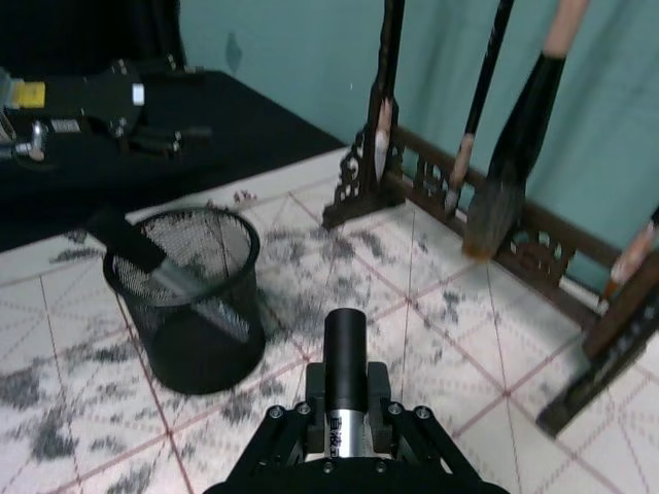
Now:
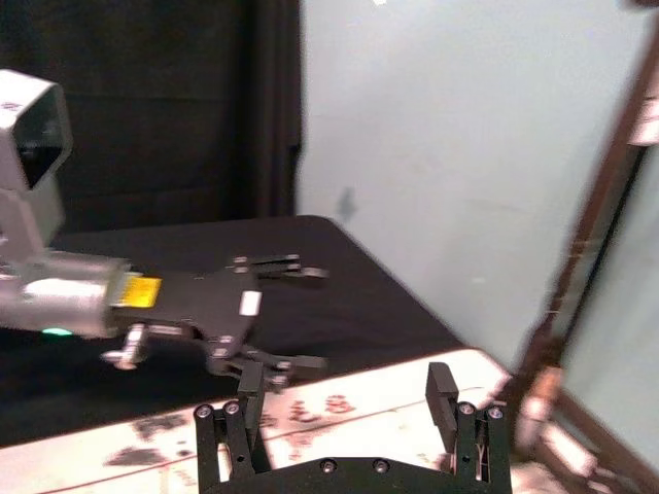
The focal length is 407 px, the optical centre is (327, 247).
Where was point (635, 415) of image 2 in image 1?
hidden
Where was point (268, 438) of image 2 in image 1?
[190, 224]
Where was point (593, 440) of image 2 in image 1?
[416, 149]
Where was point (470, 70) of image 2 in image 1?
out of view
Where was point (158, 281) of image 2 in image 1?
[43, 84]
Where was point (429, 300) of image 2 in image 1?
[318, 119]
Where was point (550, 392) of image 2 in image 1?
[385, 121]
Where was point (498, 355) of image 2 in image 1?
hidden
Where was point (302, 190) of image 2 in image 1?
[188, 49]
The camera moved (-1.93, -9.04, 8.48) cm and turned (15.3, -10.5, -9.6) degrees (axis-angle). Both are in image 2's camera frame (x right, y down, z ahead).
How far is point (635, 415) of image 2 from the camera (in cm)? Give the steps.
Match in image 1: hidden, so can't triangulate
Depth ≈ 32.1 cm
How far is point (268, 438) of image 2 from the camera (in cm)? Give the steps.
Match in image 1: (190, 224)
Lens distortion: small
Without the rotation = (190, 224) rotated by (-15.3, 10.5, 9.6) degrees = (264, 316)
Disparity in y = 316 − 438 = -122 px
Pixels from centre = 316 − 247 = 69 px
Depth = (focal length × move down − pixels from centre × move ahead) / disparity = (407 × (-9.04) − 69 × 8.48) / (-122) = (-3679.28 − 585.12) / (-122) = -4264.4 / (-122) = 35.0 cm
